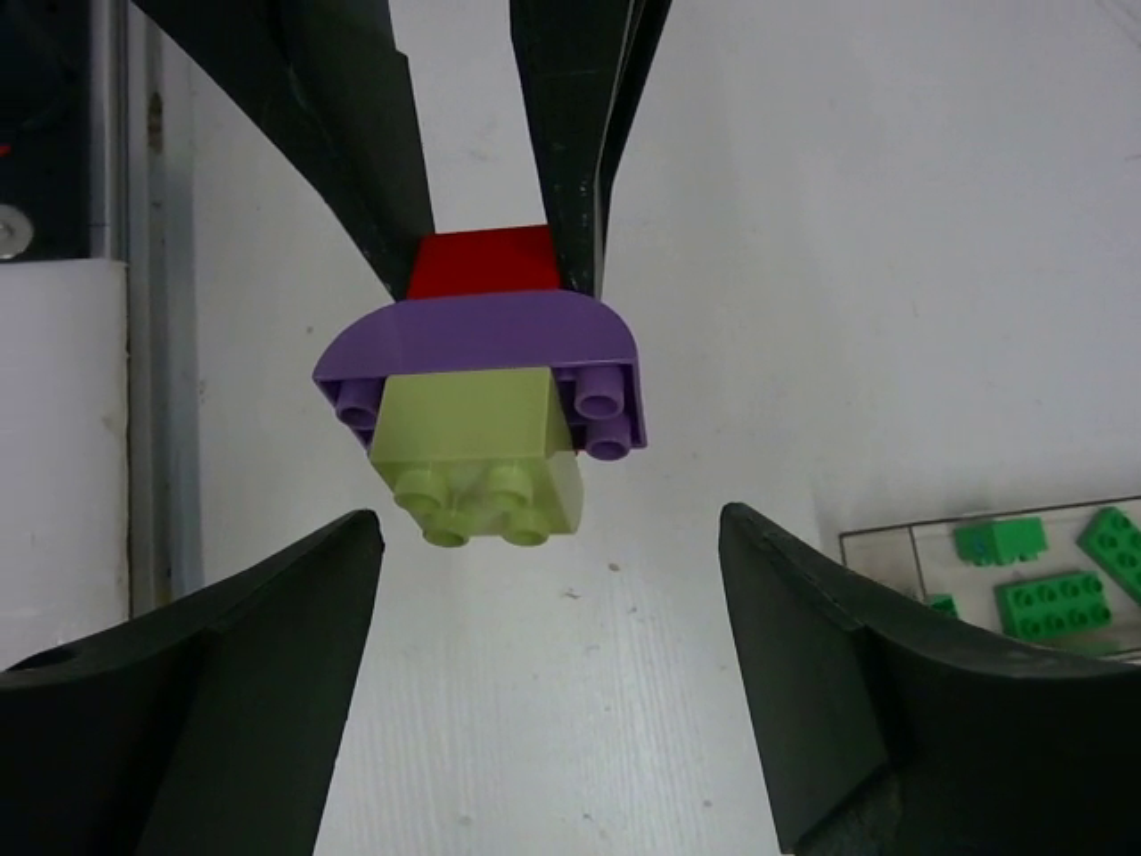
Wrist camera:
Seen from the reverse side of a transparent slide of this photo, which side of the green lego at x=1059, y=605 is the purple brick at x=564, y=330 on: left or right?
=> right
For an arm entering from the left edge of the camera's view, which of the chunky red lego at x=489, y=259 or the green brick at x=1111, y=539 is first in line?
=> the chunky red lego
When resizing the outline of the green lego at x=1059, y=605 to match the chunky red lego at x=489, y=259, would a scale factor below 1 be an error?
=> no
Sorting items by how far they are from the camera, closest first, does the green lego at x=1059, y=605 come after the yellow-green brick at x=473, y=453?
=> yes
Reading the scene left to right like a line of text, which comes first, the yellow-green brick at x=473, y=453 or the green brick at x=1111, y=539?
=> the yellow-green brick
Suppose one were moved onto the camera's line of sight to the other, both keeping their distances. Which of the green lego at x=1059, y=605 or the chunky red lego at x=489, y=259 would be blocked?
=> the green lego
